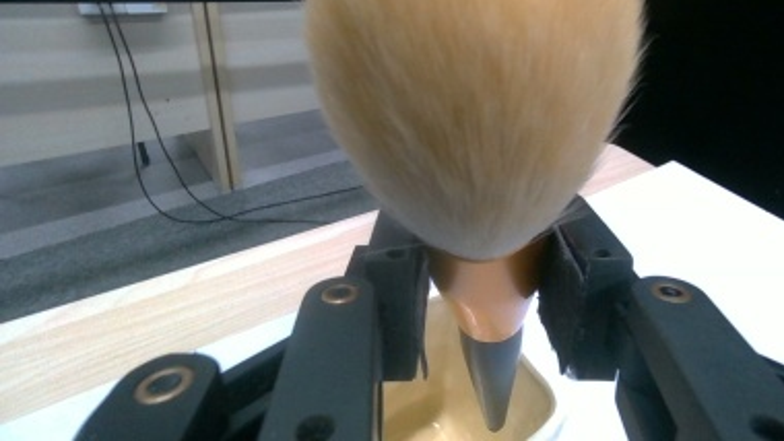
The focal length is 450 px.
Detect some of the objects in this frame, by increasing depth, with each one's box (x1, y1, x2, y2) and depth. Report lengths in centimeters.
1. beige plastic container: [384, 299, 555, 441], 26.4 cm
2. white power strip: [78, 2, 167, 16], 99.3 cm

